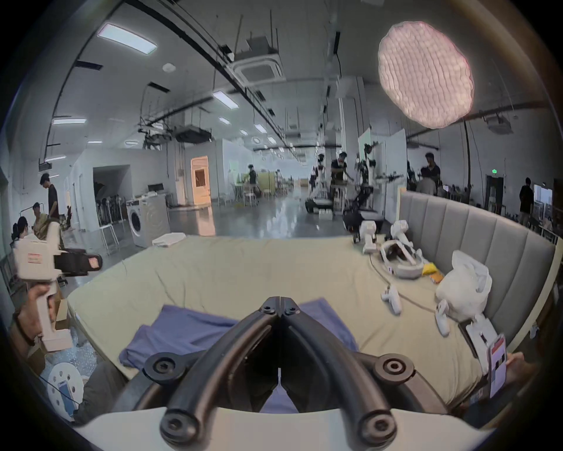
Which sits further from the lens, the spot at pixel (194, 341) or the spot at pixel (364, 192)? Use a full sentence.
Of the pair the spot at pixel (364, 192) and the spot at pixel (194, 341), the one farther out is the spot at pixel (364, 192).
How far do you reckon the spot at pixel (364, 192) is from the spot at pixel (169, 351)? Use a full sentence.
The distance of the spot at pixel (364, 192) from the spot at pixel (169, 351) is about 295.5 cm.
Tell me the distance between the camera and the spot at pixel (187, 181). Use a full sentence.
In camera coordinates, the spot at pixel (187, 181) has a depth of 684.5 cm.
Quick one: the spot at pixel (388, 267) nearer the lens than the spot at pixel (192, 178)?
yes
What distance is the spot at pixel (269, 265) from the camera at? Use a full sentence.
The photo places the spot at pixel (269, 265) at a depth of 82.6 cm.
Please determine how far apart the spot at pixel (194, 341) and the spot at pixel (192, 178) are. Use a full sentence.
The vector from the spot at pixel (194, 341) to the spot at pixel (192, 178) has a length of 790.0 cm.
